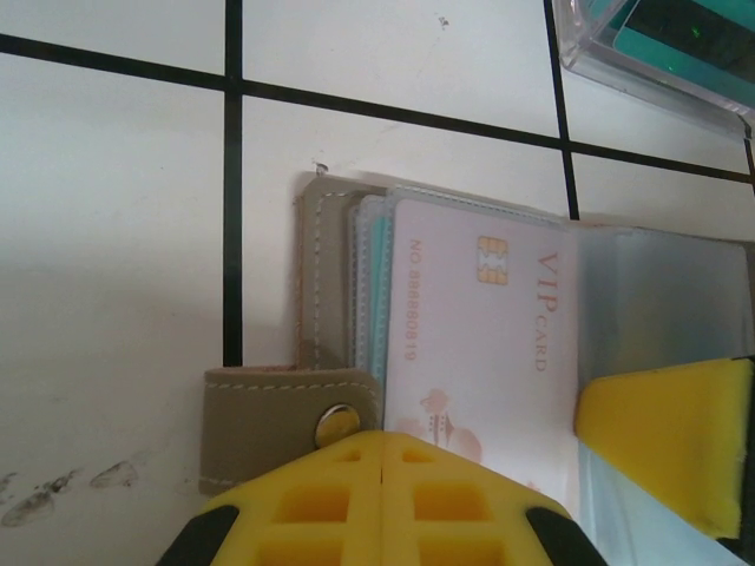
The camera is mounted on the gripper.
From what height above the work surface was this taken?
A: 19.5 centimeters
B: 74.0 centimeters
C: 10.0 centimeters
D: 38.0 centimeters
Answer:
C
